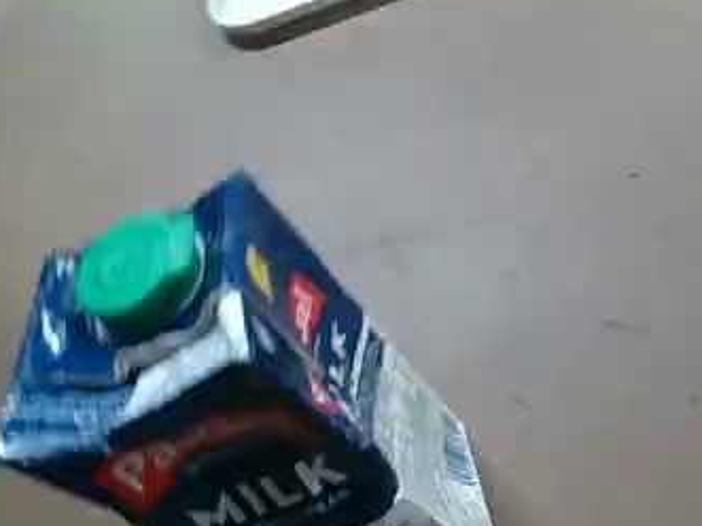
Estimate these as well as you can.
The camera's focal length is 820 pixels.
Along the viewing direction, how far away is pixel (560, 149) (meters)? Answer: 0.430 meters
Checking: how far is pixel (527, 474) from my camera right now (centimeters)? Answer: 33.8 centimeters
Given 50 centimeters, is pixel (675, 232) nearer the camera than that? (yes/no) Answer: yes
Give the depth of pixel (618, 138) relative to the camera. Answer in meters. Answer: 0.420 meters
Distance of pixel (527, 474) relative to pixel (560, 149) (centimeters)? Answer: 17.9 centimeters
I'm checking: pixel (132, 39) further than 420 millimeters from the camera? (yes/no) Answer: yes
